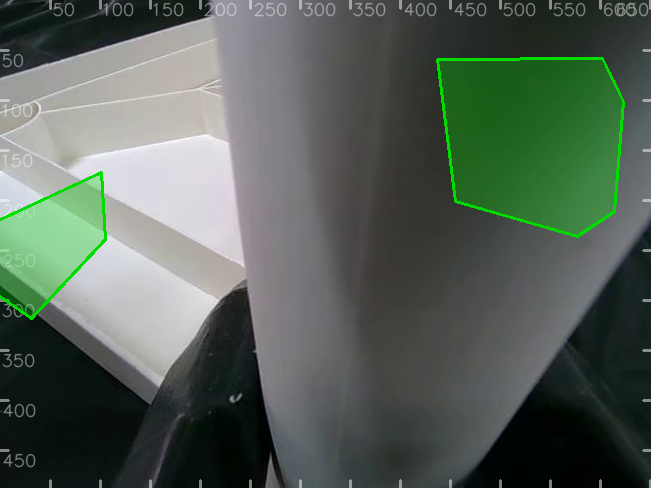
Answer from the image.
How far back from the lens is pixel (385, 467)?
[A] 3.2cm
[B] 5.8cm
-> B
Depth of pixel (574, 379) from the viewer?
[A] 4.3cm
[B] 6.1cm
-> B
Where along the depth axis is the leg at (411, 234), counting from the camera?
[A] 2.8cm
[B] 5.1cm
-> B
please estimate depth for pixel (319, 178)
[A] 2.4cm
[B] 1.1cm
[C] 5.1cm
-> C
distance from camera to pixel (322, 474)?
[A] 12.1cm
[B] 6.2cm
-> B
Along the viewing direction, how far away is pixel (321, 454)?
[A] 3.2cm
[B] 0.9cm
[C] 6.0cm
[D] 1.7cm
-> C
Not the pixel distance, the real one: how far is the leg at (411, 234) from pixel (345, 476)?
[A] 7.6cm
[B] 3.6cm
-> B
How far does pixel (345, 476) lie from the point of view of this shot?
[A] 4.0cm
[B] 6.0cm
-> B
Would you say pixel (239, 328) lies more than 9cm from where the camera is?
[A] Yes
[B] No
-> B
